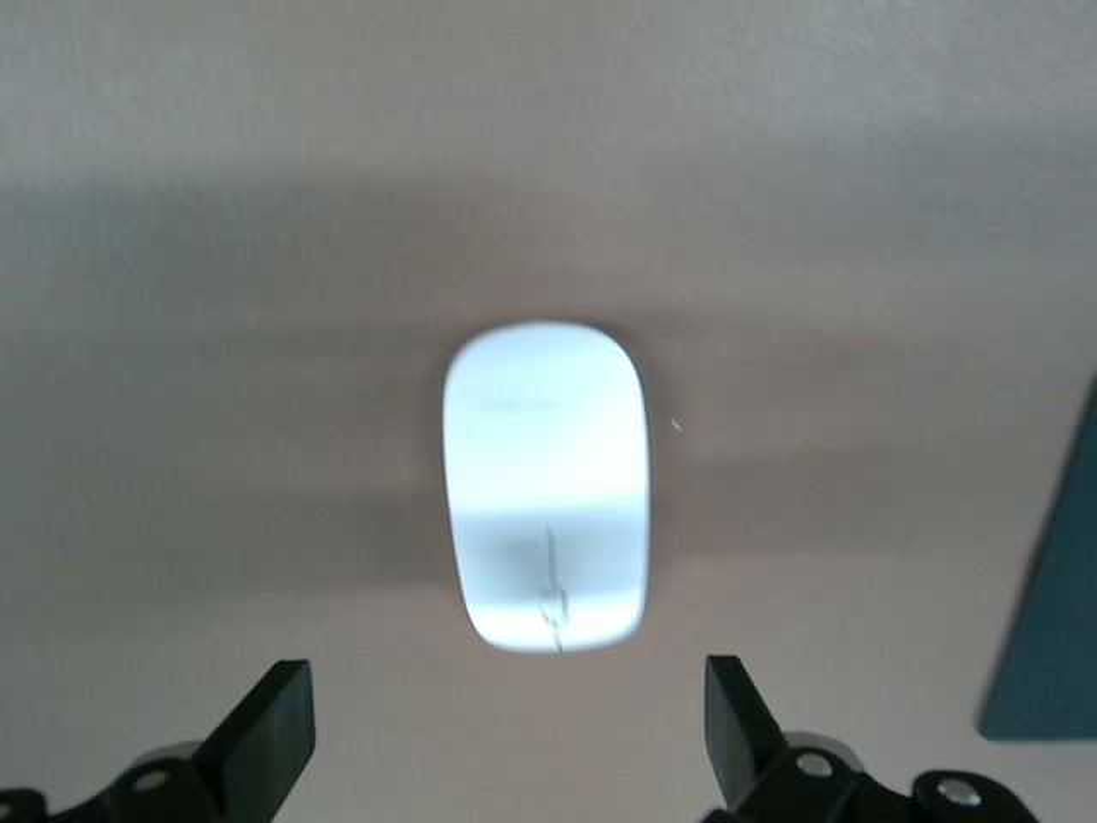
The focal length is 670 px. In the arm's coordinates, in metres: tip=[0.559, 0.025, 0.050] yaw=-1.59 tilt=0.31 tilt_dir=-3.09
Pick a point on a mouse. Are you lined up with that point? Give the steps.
Mouse: at (545, 489)
Where the gripper would land: (517, 552)
Error right in the picture ≈ 0.010 m
Error up in the picture ≈ 0.023 m
Picture right, in the arm's axes = (cos(yaw), sin(yaw)) = (cos(-1.59), sin(-1.59)) = (-0.019, -1.000)
Picture up, in the arm's axes = (-sin(yaw), cos(yaw)) = (1.000, -0.019)
Move = error right · picture right + error up · picture up = 0.010 · (-0.019, -1.000) + 0.023 · (1.000, -0.019) = (0.023, -0.010) m
Goal = tip + move = (0.559, 0.025) + (0.023, -0.010) = (0.582, 0.015) m
Length of the move = √(0.023² + (-0.010)²) = 0.025 m
Lined up (within 0.02 m)? 0.025 ≥ 0.02, so no
